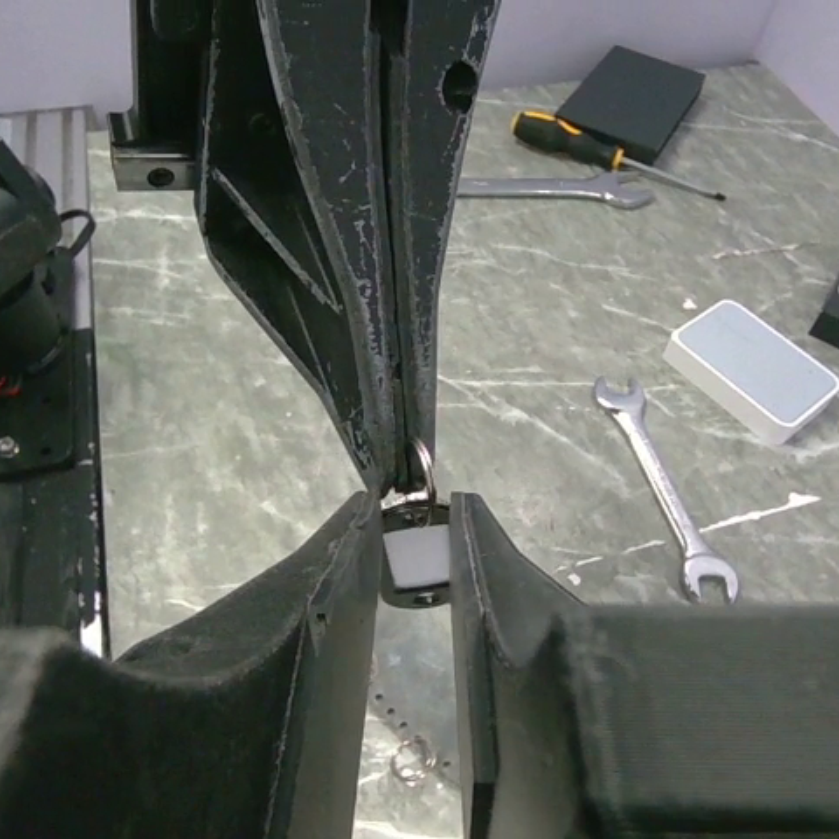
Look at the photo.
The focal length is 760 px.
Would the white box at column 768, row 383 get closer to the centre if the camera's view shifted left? no
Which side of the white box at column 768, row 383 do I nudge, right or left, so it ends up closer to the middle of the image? right
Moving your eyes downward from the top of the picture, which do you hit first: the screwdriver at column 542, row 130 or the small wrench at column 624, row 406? the screwdriver
